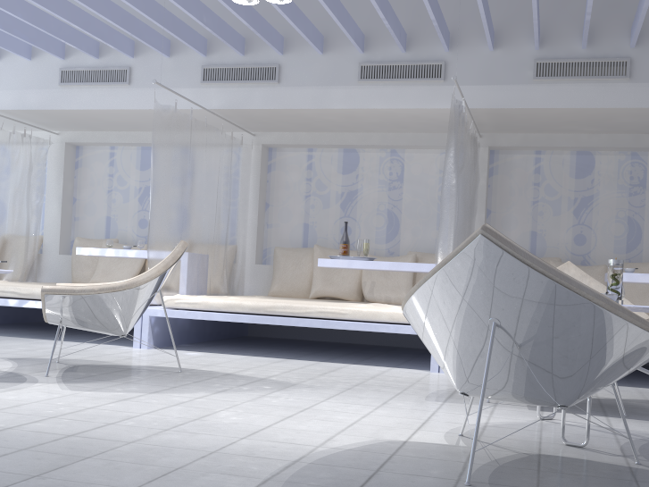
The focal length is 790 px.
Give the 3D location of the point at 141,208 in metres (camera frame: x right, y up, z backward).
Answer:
(-1.92, 0.36, -8.39)

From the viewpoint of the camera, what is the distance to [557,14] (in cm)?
616

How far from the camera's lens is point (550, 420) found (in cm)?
348

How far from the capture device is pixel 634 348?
7.69 feet

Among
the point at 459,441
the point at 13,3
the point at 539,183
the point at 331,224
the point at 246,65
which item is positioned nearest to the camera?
the point at 459,441

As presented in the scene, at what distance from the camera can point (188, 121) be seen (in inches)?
256

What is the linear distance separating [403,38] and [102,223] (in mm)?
3950

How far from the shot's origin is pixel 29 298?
6134 millimetres

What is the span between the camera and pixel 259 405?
3.50 meters

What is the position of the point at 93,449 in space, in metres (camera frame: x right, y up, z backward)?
(-0.72, -0.64, -2.46)

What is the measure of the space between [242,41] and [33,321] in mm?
3593

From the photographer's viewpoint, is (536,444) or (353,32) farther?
(353,32)

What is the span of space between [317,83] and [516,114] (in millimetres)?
1657

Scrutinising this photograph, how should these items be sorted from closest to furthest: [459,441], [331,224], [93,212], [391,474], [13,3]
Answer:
[391,474]
[459,441]
[13,3]
[331,224]
[93,212]

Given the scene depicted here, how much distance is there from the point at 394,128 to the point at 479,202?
1.03 m

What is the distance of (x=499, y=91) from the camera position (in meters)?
6.24

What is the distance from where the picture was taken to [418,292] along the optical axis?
8.38 ft

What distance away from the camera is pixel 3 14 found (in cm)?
654

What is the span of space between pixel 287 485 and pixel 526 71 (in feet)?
15.8

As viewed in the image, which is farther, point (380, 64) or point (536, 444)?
point (380, 64)

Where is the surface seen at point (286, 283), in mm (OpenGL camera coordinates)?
(-363, -382, -7502)

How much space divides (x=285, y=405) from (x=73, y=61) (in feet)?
16.2
